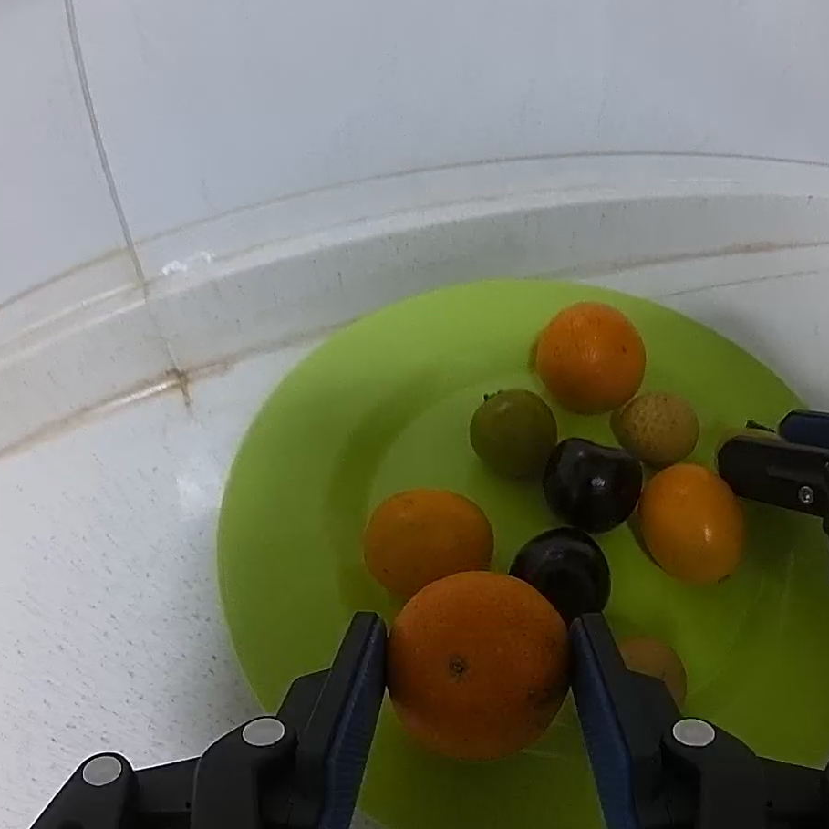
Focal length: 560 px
Compared to 2 cm, is the large orange @ (x=475, y=668) wider?
(A) No (B) Yes
(B) Yes
what depth is the large orange @ (x=475, y=668) at
(A) 21.5 cm (B) 14.7 cm (C) 10.1 cm
(C) 10.1 cm
Give me the direct distance from the small green fruit @ (x=512, y=432) to the lime green plate @ (x=302, y=521).
(A) 4.3 cm (B) 7.0 cm
(B) 7.0 cm
